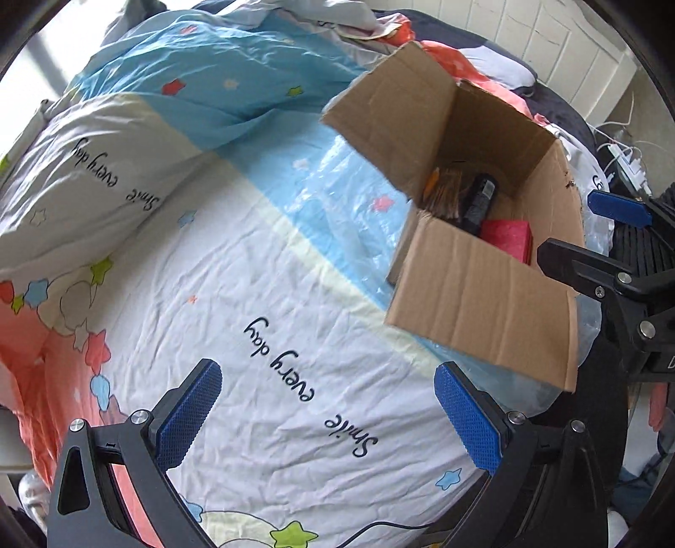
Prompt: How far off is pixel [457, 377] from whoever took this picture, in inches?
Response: I'd estimate 3.7 in.

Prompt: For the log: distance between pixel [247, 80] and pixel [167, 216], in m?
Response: I get 0.267 m.

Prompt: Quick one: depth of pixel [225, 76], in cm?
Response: Depth: 28.8 cm.

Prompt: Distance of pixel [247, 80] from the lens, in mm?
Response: Its depth is about 312 mm.

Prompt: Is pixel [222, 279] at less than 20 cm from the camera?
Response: no

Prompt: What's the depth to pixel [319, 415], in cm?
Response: Maybe 27.1 cm.

